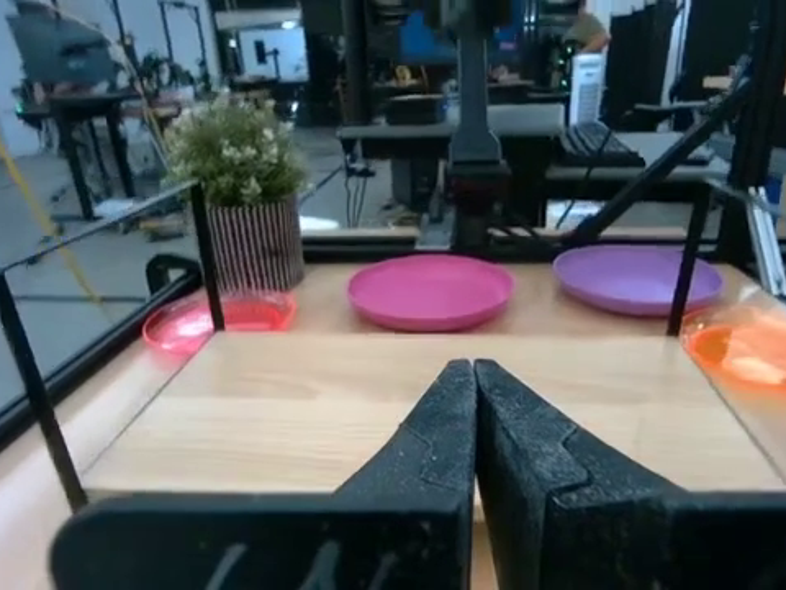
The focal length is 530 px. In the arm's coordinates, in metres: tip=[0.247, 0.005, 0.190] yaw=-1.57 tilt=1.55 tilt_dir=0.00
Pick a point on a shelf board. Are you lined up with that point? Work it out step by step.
Shelf board: at (390, 385)
Spot straight below the gripper: below the picture
Gap right in the picture ≈ -0.039 m
Gap up in the picture ≈ 0.244 m
Picture right, in the arm's axes = (cos(yaw), sin(yaw)) = (cos(-1.57), sin(-1.57)) = (0.001, -1.000)
Picture up, in the arm's axes = (-sin(yaw), cos(yaw)) = (1.000, 0.001)
Move = gap right × picture right + gap up × picture up = -0.039 × (0.001, -1.000) + 0.244 × (1.000, 0.001) = (0.244, 0.039) m
New position = tip + move = (0.247, 0.005) + (0.244, 0.039) = (0.491, 0.044) m
Distance to move = √(0.244² + 0.039²) = 0.247 m
Lined up (within 0.02 m)? 0.247 ≥ 0.02, so no
